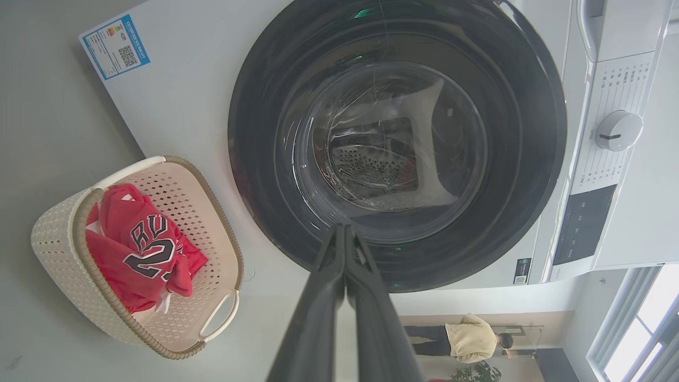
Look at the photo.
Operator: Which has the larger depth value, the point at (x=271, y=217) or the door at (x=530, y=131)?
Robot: The point at (x=271, y=217)
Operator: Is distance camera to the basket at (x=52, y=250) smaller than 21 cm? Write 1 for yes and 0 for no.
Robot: 0
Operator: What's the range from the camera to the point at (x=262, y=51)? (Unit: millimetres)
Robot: 287 mm
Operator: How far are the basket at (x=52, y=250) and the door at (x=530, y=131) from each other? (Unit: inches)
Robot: 22.6 in
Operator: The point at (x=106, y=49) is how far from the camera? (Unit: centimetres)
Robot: 34.9 cm
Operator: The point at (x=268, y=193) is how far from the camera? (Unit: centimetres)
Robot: 39.9 cm
